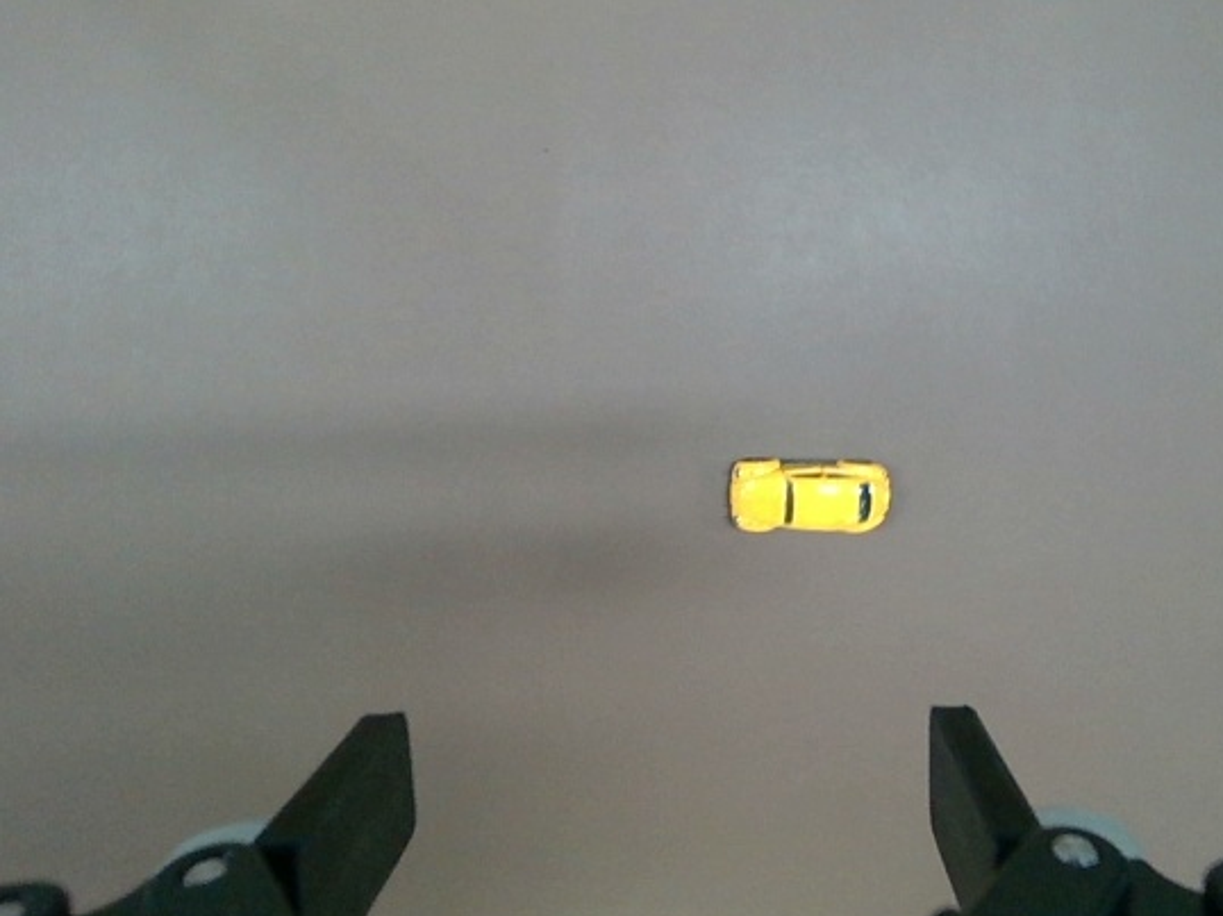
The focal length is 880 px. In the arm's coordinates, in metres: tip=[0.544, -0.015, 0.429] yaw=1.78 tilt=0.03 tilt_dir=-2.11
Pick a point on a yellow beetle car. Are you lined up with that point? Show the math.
Yellow beetle car: at (776, 494)
Where the gripper would land: (722, 425)
Error right in the picture ≈ 0.034 m
Error up in the picture ≈ -0.042 m
Picture right, in the arm's axes = (cos(yaw), sin(yaw)) = (cos(1.78), sin(1.78)) = (-0.208, 0.978)
Picture up, in the arm's axes = (-sin(yaw), cos(yaw)) = (-0.978, -0.208)
Move = error right * picture right + error up * picture up = 0.034 * (-0.208, 0.978) + (-0.042) * (-0.978, -0.208) = (0.034, 0.042) m
Target = tip + move = (0.544, -0.015) + (0.034, 0.042) = (0.578, 0.027) m
Length of the move = sqrt(0.034^2 + 0.042^2) = 0.054 m
Lined up (within 0.02 m)? 0.054 >= 0.02, so no
